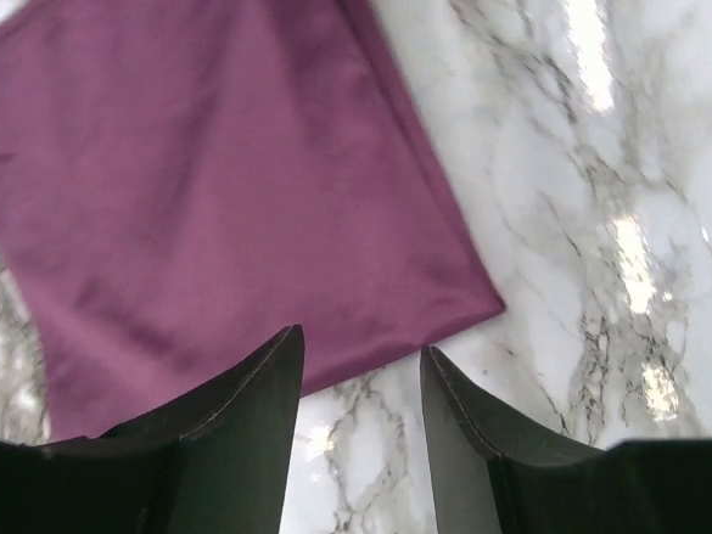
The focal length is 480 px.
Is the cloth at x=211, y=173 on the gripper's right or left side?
Left.
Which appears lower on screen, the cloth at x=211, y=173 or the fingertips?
The fingertips.
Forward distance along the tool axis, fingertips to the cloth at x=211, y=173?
11.9 cm.
